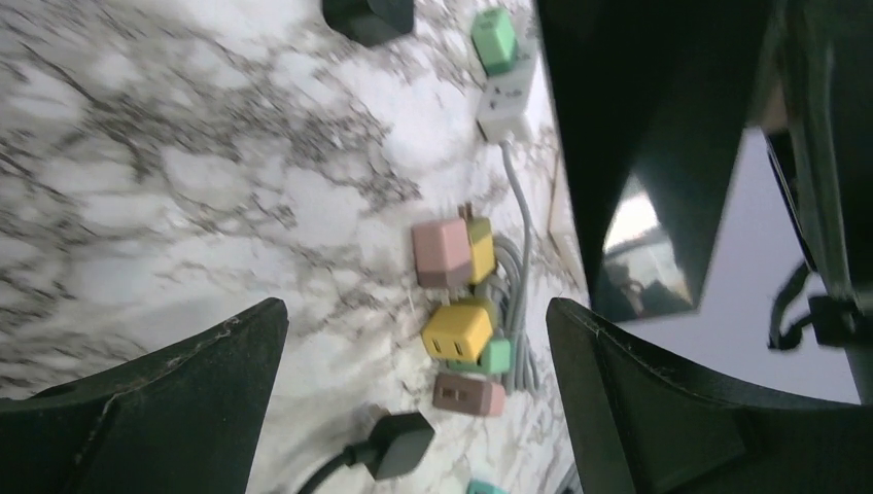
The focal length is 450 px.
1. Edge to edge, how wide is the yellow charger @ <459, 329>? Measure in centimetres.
Around 5.0 cm across.
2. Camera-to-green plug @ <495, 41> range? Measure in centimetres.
Estimated at 39.9 cm.
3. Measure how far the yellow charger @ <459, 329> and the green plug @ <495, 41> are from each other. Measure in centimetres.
approx 26.2 cm
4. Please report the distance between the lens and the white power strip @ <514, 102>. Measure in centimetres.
I'd say 39.8 cm.
